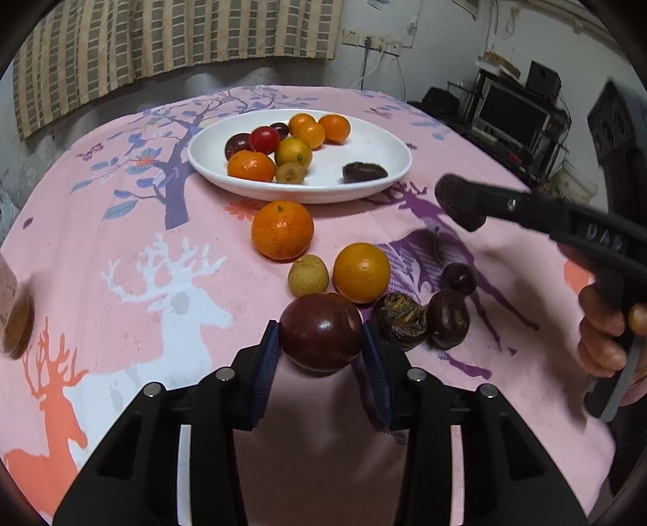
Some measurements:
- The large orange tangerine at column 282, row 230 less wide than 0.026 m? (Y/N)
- N
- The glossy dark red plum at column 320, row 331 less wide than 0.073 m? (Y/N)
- Y
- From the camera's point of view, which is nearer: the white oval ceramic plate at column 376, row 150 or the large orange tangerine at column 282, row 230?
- The large orange tangerine
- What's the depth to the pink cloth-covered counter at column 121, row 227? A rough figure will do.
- 18 cm
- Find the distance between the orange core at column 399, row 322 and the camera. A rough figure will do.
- 13 cm
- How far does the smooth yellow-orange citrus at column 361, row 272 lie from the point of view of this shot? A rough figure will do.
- 14 cm
